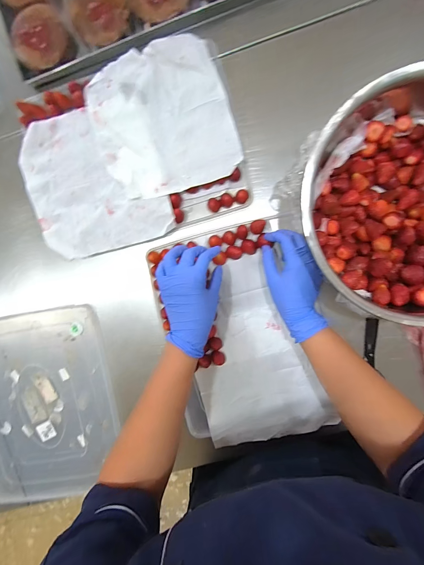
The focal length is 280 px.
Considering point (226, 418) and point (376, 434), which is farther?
point (226, 418)

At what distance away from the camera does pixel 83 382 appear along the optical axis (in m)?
0.517

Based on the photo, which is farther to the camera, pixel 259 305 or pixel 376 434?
pixel 259 305

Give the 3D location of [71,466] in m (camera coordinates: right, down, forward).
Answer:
(-0.270, 0.352, 0.536)

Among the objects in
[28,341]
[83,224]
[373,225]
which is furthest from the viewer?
[28,341]

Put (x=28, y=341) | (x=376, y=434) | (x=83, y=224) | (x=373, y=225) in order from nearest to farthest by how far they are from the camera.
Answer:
1. (x=376, y=434)
2. (x=373, y=225)
3. (x=83, y=224)
4. (x=28, y=341)

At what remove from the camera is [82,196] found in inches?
18.27

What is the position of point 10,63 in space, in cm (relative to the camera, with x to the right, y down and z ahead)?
(-34.3, -37.3, 47.8)

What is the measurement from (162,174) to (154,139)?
2.21 inches

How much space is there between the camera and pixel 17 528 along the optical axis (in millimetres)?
1368

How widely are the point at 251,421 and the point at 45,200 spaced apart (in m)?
0.522

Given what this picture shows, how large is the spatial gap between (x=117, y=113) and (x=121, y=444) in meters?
0.489

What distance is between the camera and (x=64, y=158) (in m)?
0.461

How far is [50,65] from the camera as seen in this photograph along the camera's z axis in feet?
1.547

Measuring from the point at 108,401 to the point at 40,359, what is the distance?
151 millimetres

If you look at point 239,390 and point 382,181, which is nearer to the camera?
point 382,181

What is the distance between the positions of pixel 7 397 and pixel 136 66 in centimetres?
62.4

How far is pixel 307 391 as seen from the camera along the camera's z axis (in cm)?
49.0

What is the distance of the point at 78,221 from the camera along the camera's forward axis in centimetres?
46.9

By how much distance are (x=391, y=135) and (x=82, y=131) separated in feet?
1.562

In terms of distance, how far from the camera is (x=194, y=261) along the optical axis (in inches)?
16.21

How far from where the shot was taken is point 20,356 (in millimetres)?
525

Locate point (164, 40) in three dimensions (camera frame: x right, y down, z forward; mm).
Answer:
(-74, -376, 434)
